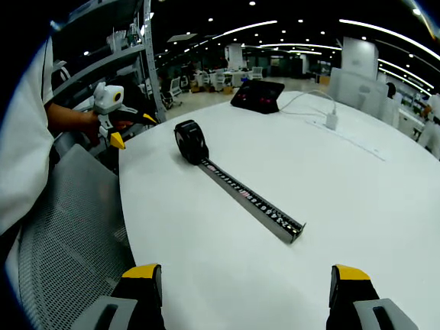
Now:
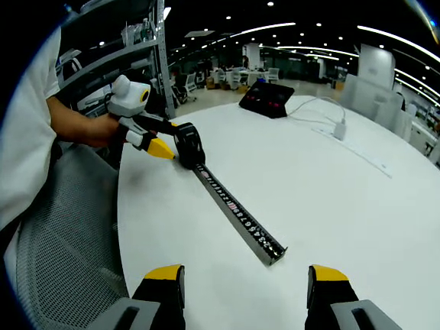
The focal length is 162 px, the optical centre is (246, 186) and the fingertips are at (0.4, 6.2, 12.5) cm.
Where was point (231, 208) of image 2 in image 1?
[244, 195]
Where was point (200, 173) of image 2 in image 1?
[206, 167]
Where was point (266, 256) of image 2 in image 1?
[286, 234]
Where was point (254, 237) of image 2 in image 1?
[272, 218]
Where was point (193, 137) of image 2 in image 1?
[196, 132]
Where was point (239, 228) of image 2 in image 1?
[255, 212]
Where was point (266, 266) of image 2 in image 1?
[286, 244]
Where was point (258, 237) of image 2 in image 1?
[275, 219]
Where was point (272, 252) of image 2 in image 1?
[291, 230]
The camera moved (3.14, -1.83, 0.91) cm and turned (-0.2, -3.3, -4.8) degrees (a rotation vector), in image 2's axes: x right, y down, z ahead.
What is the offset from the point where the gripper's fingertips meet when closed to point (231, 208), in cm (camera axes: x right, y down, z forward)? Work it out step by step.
Same point in image 1: (244, 195)
Lens distortion: small
Without the rotation = (244, 195) rotated by (0.2, 3.3, 4.8) degrees = (253, 195)
Shift in x = 253 - 231 = 22 px
Pixels from centre = 253 - 246 = 7 px
Depth = (focal length × move right - pixels from centre × move ahead) / shift = (162 × 3.14 - 7 × 0.91) / 22 = (508.68 - 6.37) / 22 = 502.31 / 22 = 22.8 cm
Right of the camera = (x - centre x) × depth / focal length = (231 - 246) × 22.8 / 162 = -2.1 cm
Down from the camera = (y - centre y) × depth / focal length = (208 - 186) × 22.8 / 162 = 3.1 cm
Offset = (right, down, depth) - fingertips = (-2.1, 3.1, 22.8) - (0.4, 6.2, 12.5) = (-2.5, -3.1, 10.3) cm
Would closing now pinch that exact spot? no
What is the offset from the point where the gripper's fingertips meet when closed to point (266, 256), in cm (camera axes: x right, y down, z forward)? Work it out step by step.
Same point in image 1: (286, 234)
Lens distortion: small
Without the rotation = (286, 234) rotated by (0.2, 3.3, 4.8) degrees = (292, 238)
Shift in x = 292 - 266 = 26 px
Pixels from centre = 292 - 246 = 46 px
Depth = (focal length × move right - pixels from centre × move ahead) / shift = (162 × 3.14 - 46 × 0.91) / 26 = (508.68 - 41.86) / 26 = 466.82 / 26 = 18.0 cm
Right of the camera ≈ 2.4 cm
Down from the camera ≈ 8.3 cm
Offset = (right, down, depth) - fingertips = (2.4, 8.3, 18.0) - (0.4, 6.2, 12.5) = (2.0, 2.1, 5.5) cm
Would closing now pinch that exact spot? no
